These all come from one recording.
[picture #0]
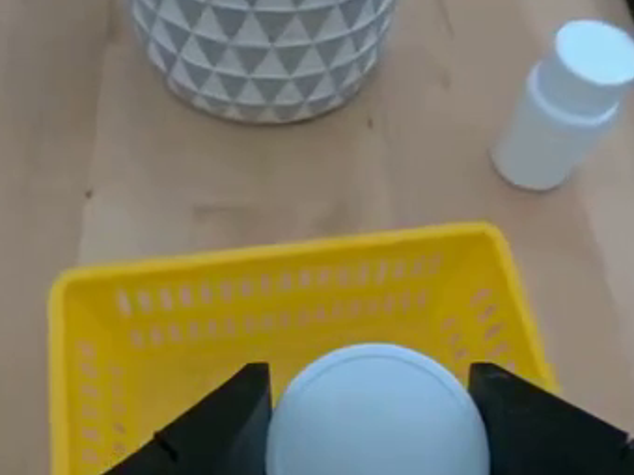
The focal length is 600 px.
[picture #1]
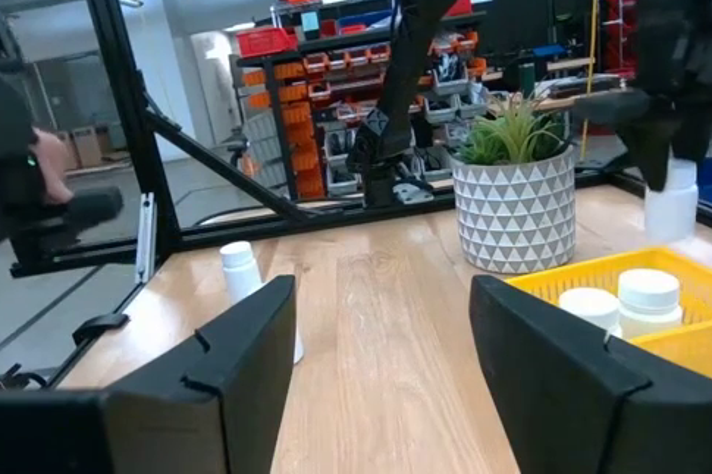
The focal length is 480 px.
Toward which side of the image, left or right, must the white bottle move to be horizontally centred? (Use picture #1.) Left
